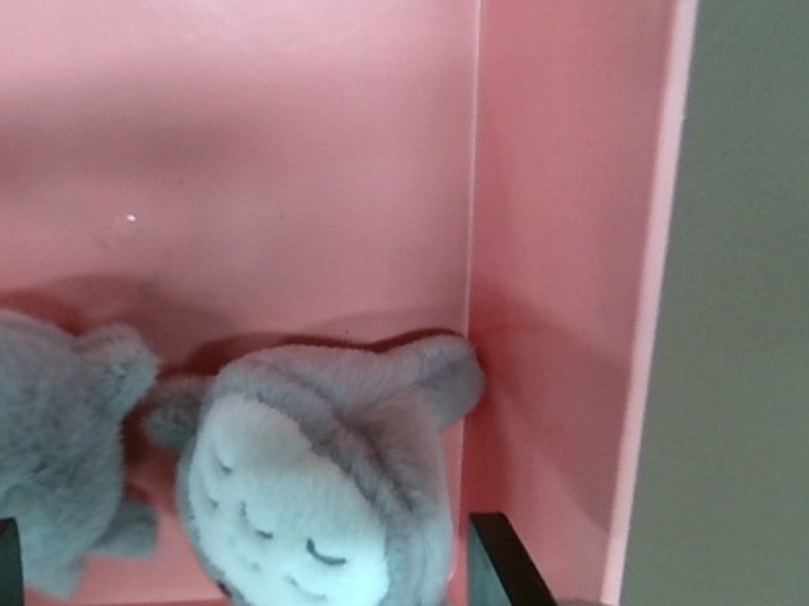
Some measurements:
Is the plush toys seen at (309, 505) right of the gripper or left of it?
Right.

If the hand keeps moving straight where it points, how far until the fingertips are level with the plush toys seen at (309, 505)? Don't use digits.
Thirty millimetres.

